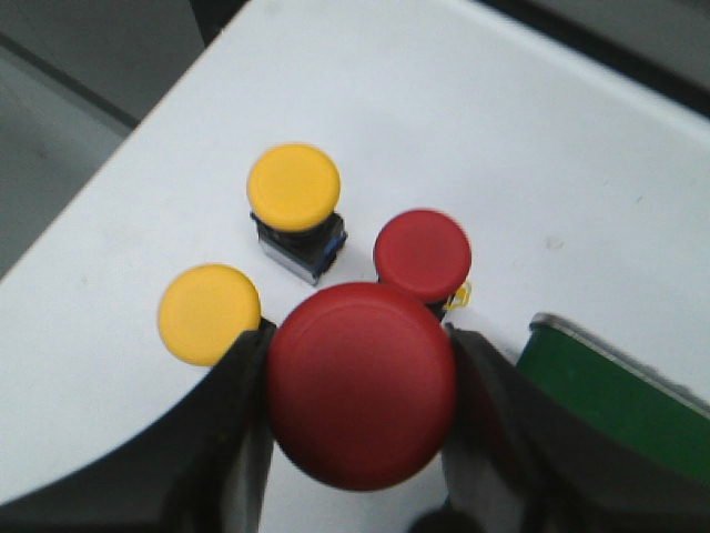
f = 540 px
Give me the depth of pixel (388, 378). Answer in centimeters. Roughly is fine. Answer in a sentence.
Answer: In camera coordinates, pixel (388, 378) has a depth of 11 centimeters.
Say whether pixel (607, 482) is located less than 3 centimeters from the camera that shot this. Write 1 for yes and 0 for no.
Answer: 0
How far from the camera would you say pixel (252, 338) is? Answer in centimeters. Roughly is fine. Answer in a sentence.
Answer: The range from the camera to pixel (252, 338) is 12 centimeters.
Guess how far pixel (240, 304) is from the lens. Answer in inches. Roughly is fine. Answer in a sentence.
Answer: Measured from the camera, pixel (240, 304) is 8 inches away.
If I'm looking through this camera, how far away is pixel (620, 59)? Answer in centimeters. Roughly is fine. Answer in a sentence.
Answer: Measured from the camera, pixel (620, 59) is 33 centimeters away.
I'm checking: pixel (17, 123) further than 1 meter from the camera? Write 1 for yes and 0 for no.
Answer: 1
